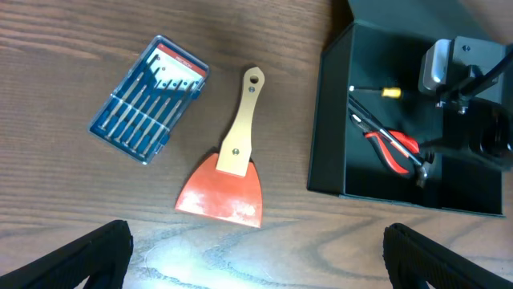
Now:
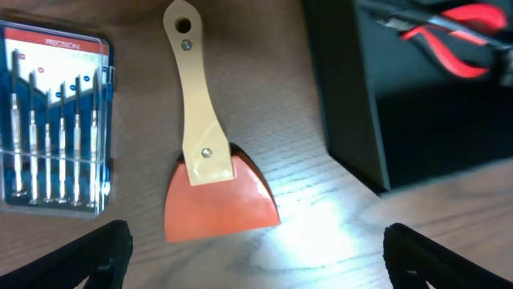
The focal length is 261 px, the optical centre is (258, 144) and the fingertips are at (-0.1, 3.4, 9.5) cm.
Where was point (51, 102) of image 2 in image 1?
[158, 86]
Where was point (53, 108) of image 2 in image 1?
[157, 90]
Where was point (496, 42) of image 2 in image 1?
[414, 158]
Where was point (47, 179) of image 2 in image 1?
[125, 127]
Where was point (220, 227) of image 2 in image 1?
[217, 211]
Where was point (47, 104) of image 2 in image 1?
[155, 87]
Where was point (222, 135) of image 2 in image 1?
[250, 146]
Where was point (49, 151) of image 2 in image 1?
[139, 110]
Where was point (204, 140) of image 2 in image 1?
[237, 144]
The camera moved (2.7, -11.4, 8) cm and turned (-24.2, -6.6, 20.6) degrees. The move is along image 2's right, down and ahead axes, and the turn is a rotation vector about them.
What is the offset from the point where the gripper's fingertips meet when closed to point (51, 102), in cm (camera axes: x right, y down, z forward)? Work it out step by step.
Same point in image 1: (158, 86)
Lens distortion: small
Without the rotation = (158, 86) rotated by (24.2, 6.6, -20.6) degrees = (140, 1)
Shift in y = 1 - 102 = -101 px
Pixels from centre = 1 - 144 = -143 px
Depth = (focal length · move down - pixels from centre · move ahead) / shift = (261 · (-11.4) - (-143) · 8) / (-101) = (-2975.4 - (-1144)) / (-101) = -1831.4 / (-101) = 18.1 cm
Right of the camera ≈ -14.5 cm
Down from the camera ≈ -3.0 cm
Offset = (right, down, depth) - fingertips = (-14.5, -3.0, 18.1) - (-0.1, 3.4, 9.5) = (-14.4, -6.4, 8.6) cm
Would closing now pinch that exact spot? no
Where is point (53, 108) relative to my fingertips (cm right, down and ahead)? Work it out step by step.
Same point in image 1: (157, 90)
Lens distortion: small
Without the rotation = (157, 90) rotated by (24.2, 6.6, -20.6) degrees = (142, 7)
Shift in y = 7 - 108 = -101 px
Pixels from centre = 7 - 144 = -137 px
Depth = (focal length · move down - pixels from centre · move ahead) / shift = (261 · (-11.4) - (-137) · 8) / (-101) = (-2975.4 - (-1096)) / (-101) = -1879.4 / (-101) = 18.6 cm
Right of the camera ≈ -14.8 cm
Down from the camera ≈ -2.6 cm
Offset = (right, down, depth) - fingertips = (-14.8, -2.6, 18.6) - (-0.1, 3.4, 9.5) = (-14.7, -6.0, 9.1) cm
Would closing now pinch that exact spot? no
